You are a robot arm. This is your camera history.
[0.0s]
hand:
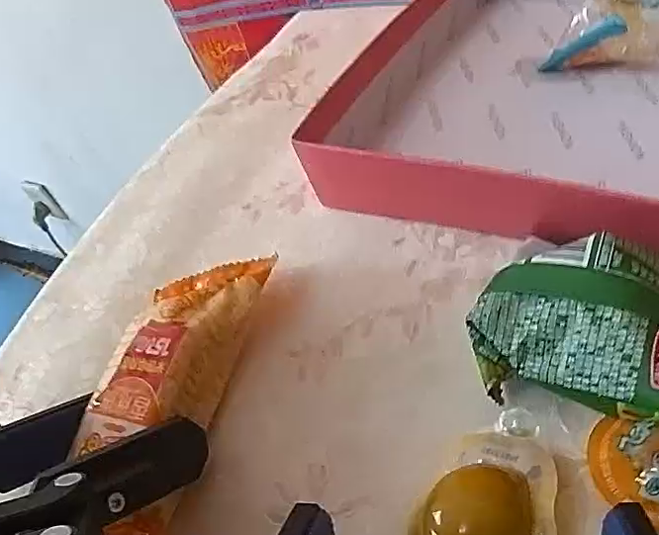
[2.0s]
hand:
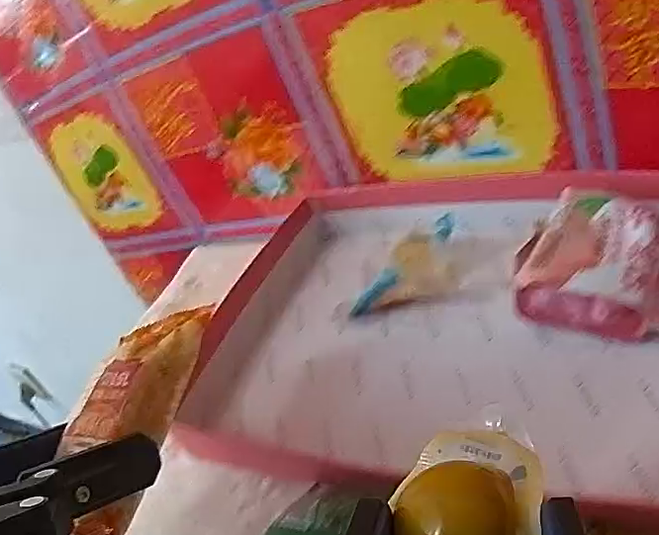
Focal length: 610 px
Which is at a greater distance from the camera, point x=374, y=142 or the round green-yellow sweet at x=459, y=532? point x=374, y=142
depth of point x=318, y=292 34.8 centimetres
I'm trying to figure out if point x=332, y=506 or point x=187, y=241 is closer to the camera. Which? point x=332, y=506
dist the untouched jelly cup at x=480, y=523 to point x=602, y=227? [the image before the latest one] 9.2 centimetres
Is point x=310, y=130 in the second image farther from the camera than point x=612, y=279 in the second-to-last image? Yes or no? yes
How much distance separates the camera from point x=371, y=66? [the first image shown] 24.5 centimetres
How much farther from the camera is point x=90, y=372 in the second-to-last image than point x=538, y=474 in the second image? 10.2 centimetres
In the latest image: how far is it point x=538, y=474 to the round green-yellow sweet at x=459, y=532 2.6 centimetres
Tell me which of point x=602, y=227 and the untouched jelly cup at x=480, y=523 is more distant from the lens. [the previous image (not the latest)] point x=602, y=227
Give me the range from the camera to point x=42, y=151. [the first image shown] 84.6 centimetres
